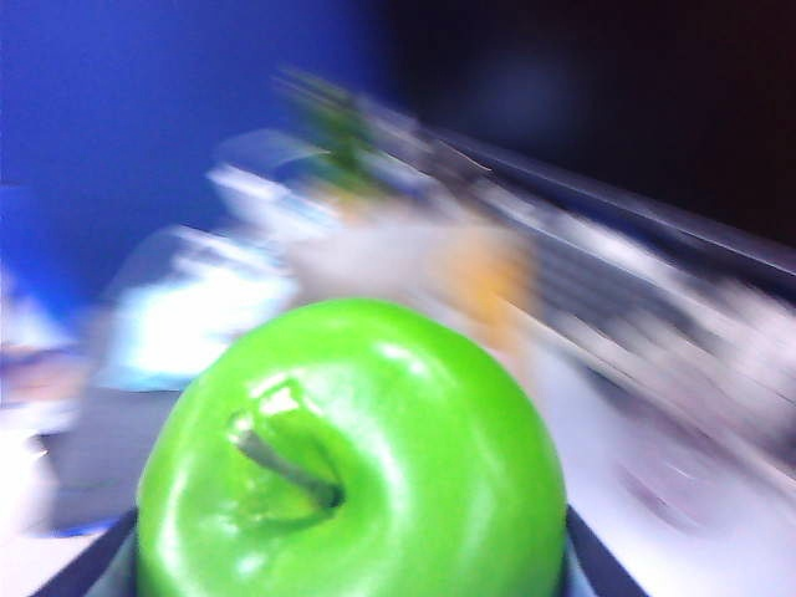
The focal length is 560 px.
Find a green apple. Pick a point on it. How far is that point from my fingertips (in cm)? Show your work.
Where the fingertips would meet: at (352, 516), depth ~ 9.6 cm
Green apple: at (355, 462), depth ~ 8.3 cm
Ahead = object depth - fingertip depth = 8.3 - 9.6 = -1.3 cm
Right of the fingertips ~ 0.2 cm
Down from the fingertips ~ -1.3 cm
Total distance = sqrt(ahead**2 + right**2 + down**2) = sqrt((-1.3)**2 + 0.2**2 + (-1.3)**2) = 1.8 cm
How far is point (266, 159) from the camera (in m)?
0.791
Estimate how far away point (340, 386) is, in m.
0.088
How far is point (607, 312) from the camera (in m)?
0.550
